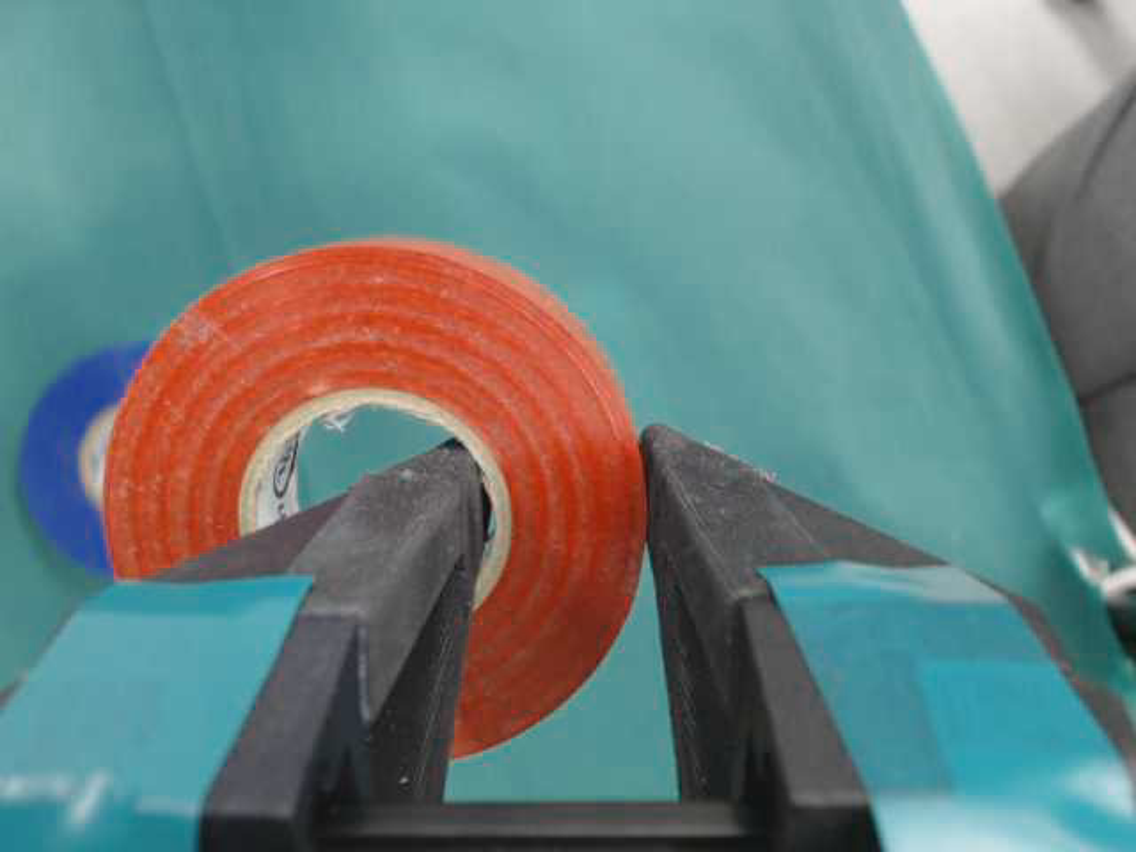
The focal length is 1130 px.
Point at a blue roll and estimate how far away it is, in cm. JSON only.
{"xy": [73, 416], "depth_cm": 36.7}
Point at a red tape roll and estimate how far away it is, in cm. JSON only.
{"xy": [428, 329], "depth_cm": 14.2}
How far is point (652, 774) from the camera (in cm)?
36.9
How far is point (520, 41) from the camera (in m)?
0.378
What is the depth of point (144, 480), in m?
0.147
